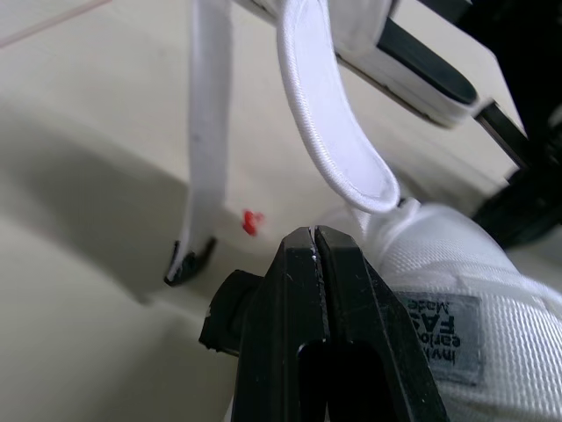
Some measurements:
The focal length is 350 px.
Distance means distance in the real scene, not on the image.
> Estimate the distance that separates the spot at <409, 83> and the spot at <510, 332>. Use a full sentence.
Measured point to point, the spot at <409, 83> and the spot at <510, 332> are 27.5 cm apart.
> Tell me the distance from the viewpoint to the spot at <327, 342>. Use a full sentence.
The range from the camera to the spot at <327, 342> is 5.8 cm.
> What is the distance between the camera and the spot at <485, 383>? Use a full sentence.
The z-distance from the camera to the spot at <485, 383> is 6.6 cm.
> What distance is the spot at <404, 174> from the camera at? Use a full sentence.
From the lens, the spot at <404, 174> is about 24.1 cm away.
> Camera distance of the spot at <409, 83>? Use a full sentence.
The spot at <409, 83> has a depth from the camera of 29.8 cm.
